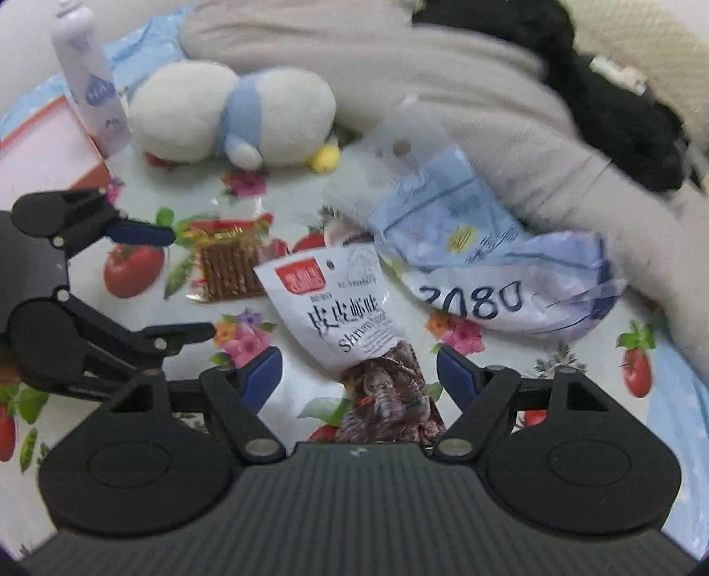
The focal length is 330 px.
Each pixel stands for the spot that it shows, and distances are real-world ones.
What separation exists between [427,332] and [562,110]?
0.393 m

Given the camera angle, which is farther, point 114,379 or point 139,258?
point 139,258

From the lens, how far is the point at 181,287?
0.823ft

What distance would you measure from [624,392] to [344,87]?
0.449 meters

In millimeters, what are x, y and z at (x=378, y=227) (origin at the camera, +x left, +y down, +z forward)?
(-17, -43, 302)

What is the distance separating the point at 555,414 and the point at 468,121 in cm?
32.6

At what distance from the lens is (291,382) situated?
23.0 cm

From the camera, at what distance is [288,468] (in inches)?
1.96

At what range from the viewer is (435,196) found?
316 mm

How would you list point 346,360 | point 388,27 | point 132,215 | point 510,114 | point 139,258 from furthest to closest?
1. point 388,27
2. point 510,114
3. point 132,215
4. point 139,258
5. point 346,360

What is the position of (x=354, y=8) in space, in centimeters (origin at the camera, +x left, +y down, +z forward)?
(1.1, -50.5, 47.6)

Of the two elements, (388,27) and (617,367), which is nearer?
(617,367)

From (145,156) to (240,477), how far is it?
39.6 centimetres

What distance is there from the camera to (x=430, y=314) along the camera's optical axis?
0.275 meters

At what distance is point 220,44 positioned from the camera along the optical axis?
0.390 metres

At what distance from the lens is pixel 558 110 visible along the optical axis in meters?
0.365

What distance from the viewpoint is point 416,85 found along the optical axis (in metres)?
0.325

